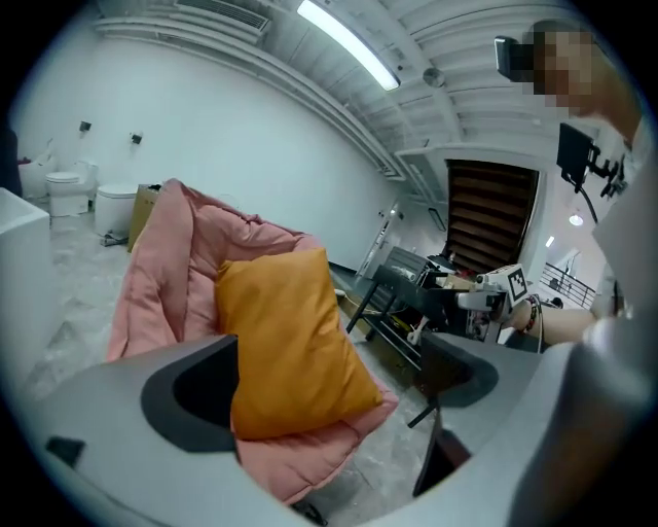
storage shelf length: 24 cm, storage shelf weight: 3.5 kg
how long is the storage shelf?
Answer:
24 cm
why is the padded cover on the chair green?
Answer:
it's actually pink, not green.
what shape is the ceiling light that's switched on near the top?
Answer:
it's a long, thin strip.
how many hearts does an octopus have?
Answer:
an octopus has three hearts.
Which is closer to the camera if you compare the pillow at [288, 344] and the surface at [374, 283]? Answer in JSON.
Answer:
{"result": "pillow at [288, 344]"}
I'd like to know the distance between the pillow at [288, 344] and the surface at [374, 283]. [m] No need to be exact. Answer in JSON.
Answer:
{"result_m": 1.1}
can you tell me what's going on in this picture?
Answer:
it's a fisheye view of a white-walled room with a cushion on a padded chair, toilets off to the left, and a person with a blurred face at the right beside some equipment.
